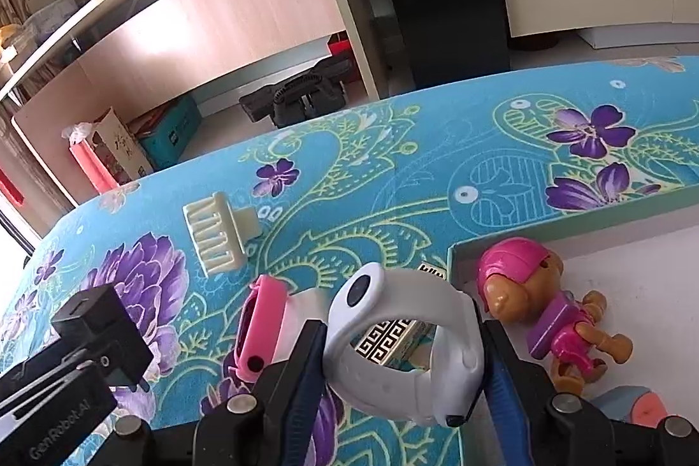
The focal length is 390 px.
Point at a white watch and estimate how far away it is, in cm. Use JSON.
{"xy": [441, 394], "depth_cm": 10.7}
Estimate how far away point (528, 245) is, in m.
0.164
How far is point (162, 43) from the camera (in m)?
1.160
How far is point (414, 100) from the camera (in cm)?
33.2
